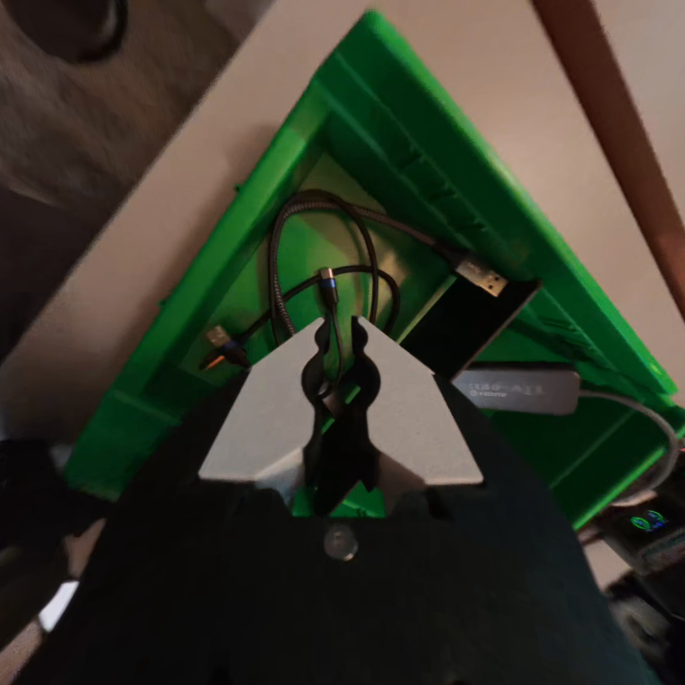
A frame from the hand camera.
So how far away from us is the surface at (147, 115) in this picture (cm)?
Roughly 72.5 cm
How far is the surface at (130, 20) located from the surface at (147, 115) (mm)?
Roughly 180 mm
